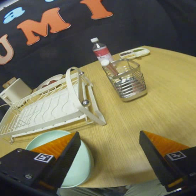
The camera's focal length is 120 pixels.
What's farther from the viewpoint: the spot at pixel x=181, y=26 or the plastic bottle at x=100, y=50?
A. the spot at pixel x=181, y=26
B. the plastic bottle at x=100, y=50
A.
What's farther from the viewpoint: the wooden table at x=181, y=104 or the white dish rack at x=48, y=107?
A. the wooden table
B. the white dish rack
B.
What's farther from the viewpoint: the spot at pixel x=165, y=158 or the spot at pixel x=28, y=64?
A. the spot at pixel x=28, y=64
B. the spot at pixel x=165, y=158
A.
